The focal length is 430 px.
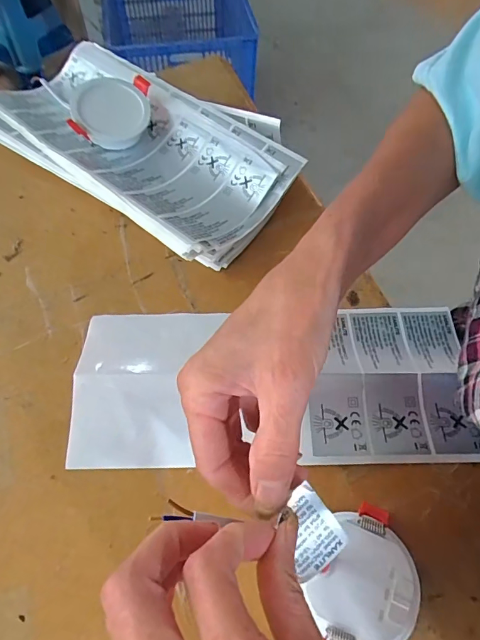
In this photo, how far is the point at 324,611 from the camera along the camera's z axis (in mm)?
230

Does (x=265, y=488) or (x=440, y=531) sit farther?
(x=440, y=531)

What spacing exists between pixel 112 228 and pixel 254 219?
13.7 cm

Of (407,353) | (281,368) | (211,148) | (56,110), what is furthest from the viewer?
(56,110)

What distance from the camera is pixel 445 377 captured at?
1.043 feet

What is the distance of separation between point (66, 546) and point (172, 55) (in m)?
1.507

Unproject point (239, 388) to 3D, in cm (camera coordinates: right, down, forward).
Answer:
(0.0, 3.1, 19.5)

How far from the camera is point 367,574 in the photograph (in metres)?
0.238

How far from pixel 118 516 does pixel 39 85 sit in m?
0.457

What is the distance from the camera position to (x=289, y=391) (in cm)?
18.0

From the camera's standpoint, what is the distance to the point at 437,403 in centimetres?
31.5

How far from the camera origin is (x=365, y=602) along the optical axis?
0.756 feet

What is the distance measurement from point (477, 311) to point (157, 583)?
19.5cm

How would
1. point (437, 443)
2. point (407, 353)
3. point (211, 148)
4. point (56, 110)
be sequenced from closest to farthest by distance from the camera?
point (437, 443) → point (407, 353) → point (211, 148) → point (56, 110)

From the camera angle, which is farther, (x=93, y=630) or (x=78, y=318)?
(x=78, y=318)

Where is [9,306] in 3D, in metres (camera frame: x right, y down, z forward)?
(-0.194, -0.011, 0.359)

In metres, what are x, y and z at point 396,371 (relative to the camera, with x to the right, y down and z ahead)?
(0.117, 0.038, 0.320)

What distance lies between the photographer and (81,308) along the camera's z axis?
0.358 metres

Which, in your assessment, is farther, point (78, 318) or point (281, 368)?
point (78, 318)

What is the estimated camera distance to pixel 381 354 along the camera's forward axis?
0.333 m

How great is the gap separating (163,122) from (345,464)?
1.191ft

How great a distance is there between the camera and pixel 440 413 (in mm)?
312

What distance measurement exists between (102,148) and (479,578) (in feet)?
1.502
